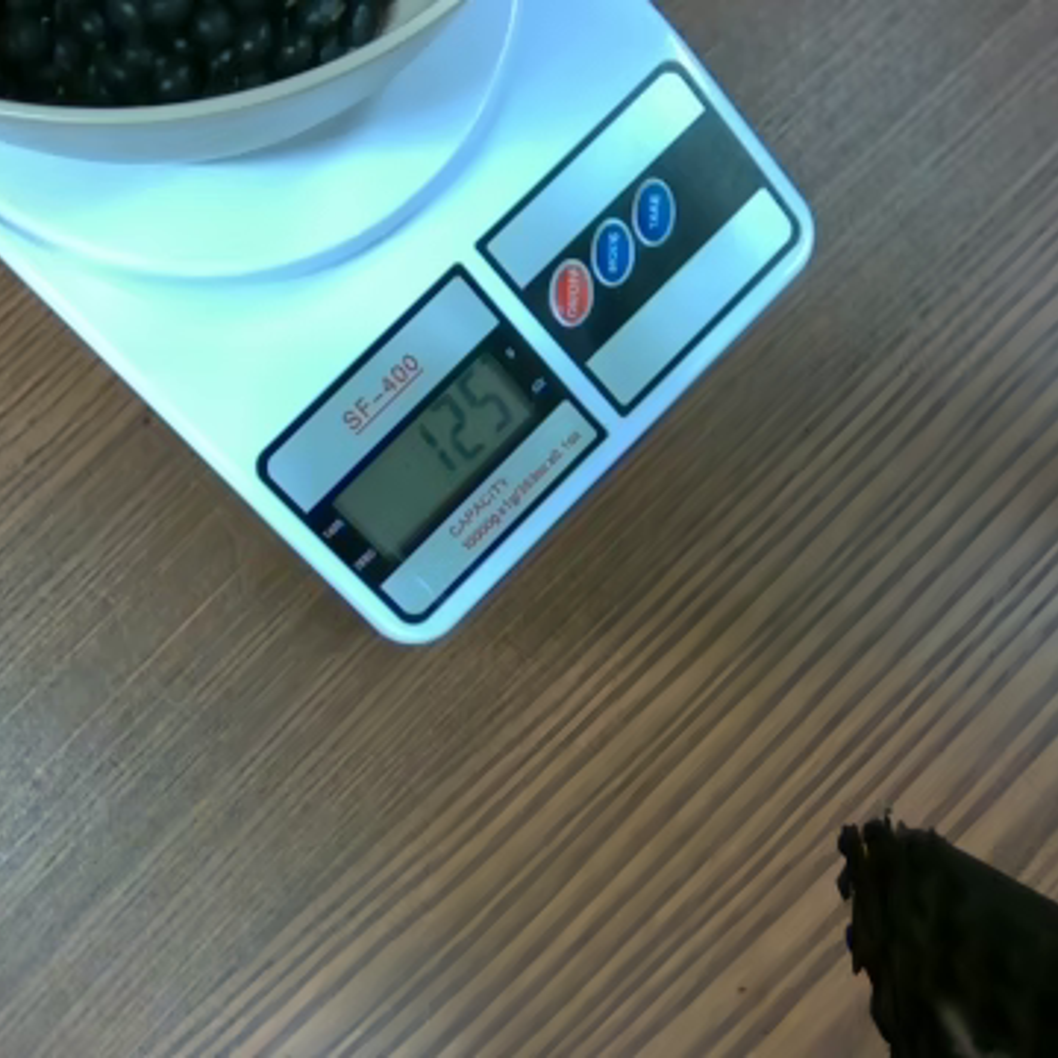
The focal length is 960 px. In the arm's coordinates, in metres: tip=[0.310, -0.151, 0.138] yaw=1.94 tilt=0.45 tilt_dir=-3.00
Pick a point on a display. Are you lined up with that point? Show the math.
Display: pixel (439, 454)
Where the gripper would land: (365, 652)
Error right in the picture ≈ 0.016 m
Error up in the picture ≈ 0.050 m
Picture right, in the arm's axes = (cos(yaw), sin(yaw)) = (cos(1.94), sin(1.94)) = (-0.361, 0.933)
Picture up, in the arm's axes = (-sin(yaw), cos(yaw)) = (-0.933, -0.361)
Move = error right · picture right + error up · picture up = 0.016 · (-0.361, 0.933) + 0.050 · (-0.933, -0.361) = (-0.052, -0.003) m
Goal = tip + move = (0.310, -0.151) + (-0.052, -0.003) = (0.258, -0.154) m
Length of the move = √((-0.052)² + (-0.003)²) = 0.052 m
Lined up (within 0.02 m)? 0.052 ≥ 0.02, so no
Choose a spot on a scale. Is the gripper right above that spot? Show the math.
Scale: pixel (412, 304)
Where the gripper would land: (365, 652)
Error right in the picture ≈ 0.010 m
Error up in the picture ≈ 0.084 m
Picture right, in the arm's axes = (cos(yaw), sin(yaw)) = (cos(1.94), sin(1.94)) = (-0.361, 0.933)
Picture up, in the arm's axes = (-sin(yaw), cos(yaw)) = (-0.933, -0.361)
Move = error right · picture right + error up · picture up = 0.010 · (-0.361, 0.933) + 0.084 · (-0.933, -0.361) = (-0.082, -0.021) m
Goal = tip + move = (0.310, -0.151) + (-0.082, -0.021) = (0.228, -0.172) m
Length of the move = √((-0.082)² + (-0.021)²) = 0.085 m
Lined up (within 0.02 m)? 0.085 ≥ 0.02, so no
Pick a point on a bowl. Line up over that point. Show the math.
Bowl: pixel (204, 130)
Where the gripper would land: (365, 652)
Error right in the picture ≈ -0.028 m
Error up in the picture ≈ 0.093 m
Picture right, in the arm's axes = (cos(yaw), sin(yaw)) = (cos(1.94), sin(1.94)) = (-0.361, 0.933)
Picture up, in the arm's axes = (-sin(yaw), cos(yaw)) = (-0.933, -0.361)
Move = error right · picture right + error up · picture up = -0.028 · (-0.361, 0.933) + 0.093 · (-0.933, -0.361) = (-0.077, -0.060) m
Goal = tip + move = (0.310, -0.151) + (-0.077, -0.060) = (0.233, -0.211) m
Length of the move = √((-0.077)² + (-0.060)²) = 0.098 m
Lined up already (within 0.02 m)? 0.098 ≥ 0.02, so no
